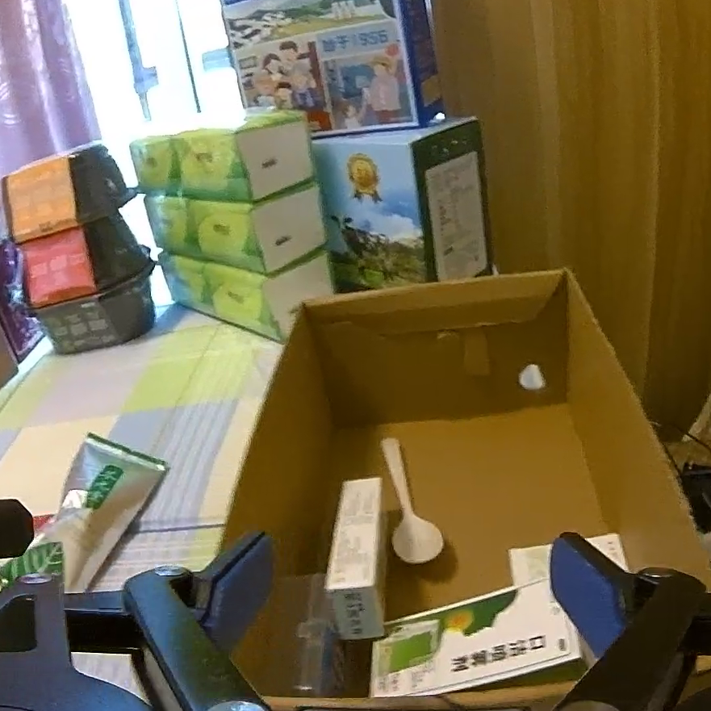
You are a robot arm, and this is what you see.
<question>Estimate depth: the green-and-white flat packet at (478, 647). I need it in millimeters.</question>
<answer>297 mm</answer>
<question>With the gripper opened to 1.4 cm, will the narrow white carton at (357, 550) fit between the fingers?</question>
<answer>no</answer>
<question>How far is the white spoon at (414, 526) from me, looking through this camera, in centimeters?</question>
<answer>43.0 cm</answer>
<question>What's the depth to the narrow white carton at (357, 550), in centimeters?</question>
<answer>34.7 cm</answer>
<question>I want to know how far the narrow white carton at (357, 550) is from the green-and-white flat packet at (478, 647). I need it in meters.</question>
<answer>0.093 m</answer>
